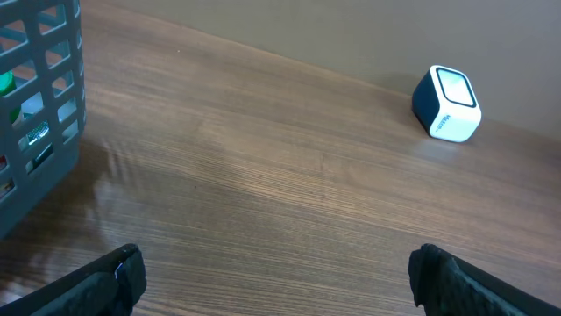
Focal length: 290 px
Relative to the jaws, the side-to-side position of the grey basket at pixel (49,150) is 180mm left.
Looking down the gripper's axis, the fingertips are behind the grey basket by 128mm.
